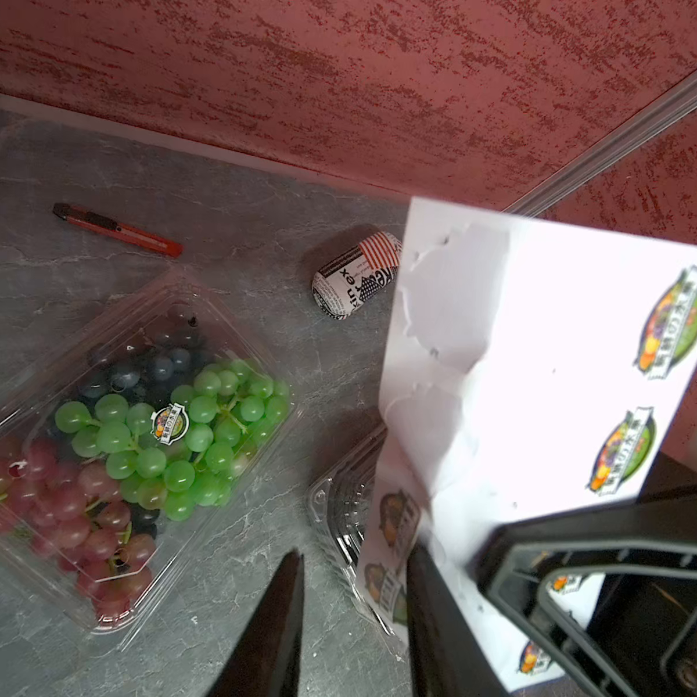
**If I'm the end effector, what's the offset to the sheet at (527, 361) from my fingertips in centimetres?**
Right 3.4 cm / up 5.0 cm / forward 0.6 cm

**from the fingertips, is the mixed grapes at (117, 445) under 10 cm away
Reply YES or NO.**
NO

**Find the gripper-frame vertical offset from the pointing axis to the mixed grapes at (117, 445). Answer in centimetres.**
Down 7.6 cm

